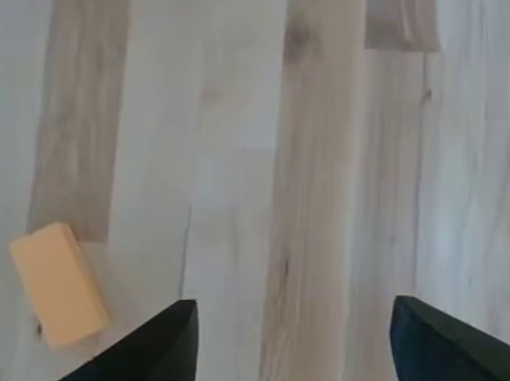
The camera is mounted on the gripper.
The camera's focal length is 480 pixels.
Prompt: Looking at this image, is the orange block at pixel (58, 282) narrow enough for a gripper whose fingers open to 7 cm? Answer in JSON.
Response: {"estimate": true}

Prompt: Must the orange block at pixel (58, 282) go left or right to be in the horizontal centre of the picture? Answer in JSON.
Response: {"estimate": "right"}

